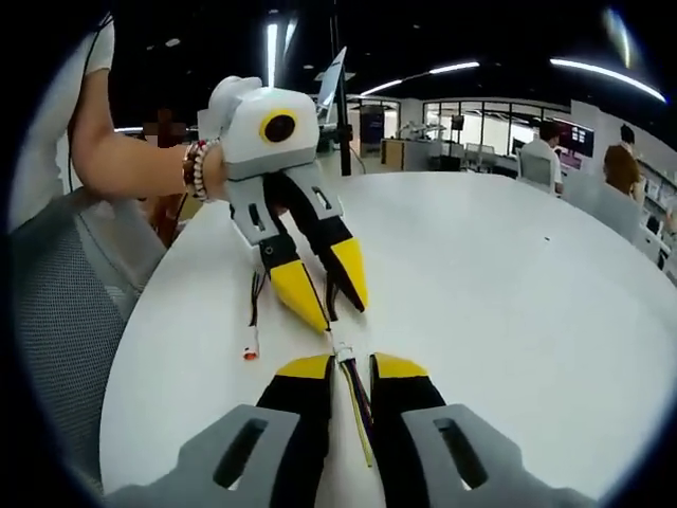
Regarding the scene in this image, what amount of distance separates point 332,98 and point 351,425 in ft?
2.110

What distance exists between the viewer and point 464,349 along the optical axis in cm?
13.3

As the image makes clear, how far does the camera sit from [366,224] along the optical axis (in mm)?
319

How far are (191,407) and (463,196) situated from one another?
0.577 m

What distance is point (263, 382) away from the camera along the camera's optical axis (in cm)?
11.9

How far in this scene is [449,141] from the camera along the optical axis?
4.689m

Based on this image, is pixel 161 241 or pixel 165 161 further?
pixel 161 241

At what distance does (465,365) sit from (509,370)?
3.6cm

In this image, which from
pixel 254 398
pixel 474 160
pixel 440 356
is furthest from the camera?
pixel 474 160

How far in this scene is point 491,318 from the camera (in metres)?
0.154

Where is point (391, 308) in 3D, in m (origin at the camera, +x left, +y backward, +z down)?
(-0.036, -0.175, 0.041)

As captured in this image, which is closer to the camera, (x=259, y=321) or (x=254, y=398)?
(x=254, y=398)

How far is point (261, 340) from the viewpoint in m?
0.149

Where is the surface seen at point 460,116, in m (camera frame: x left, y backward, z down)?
(-2.452, -3.660, -3.050)

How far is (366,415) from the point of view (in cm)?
9.8

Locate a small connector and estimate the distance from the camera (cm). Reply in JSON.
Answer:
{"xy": [253, 318], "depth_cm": 16.7}

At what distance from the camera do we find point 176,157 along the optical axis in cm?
16.8

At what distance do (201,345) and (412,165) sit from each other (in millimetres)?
5473
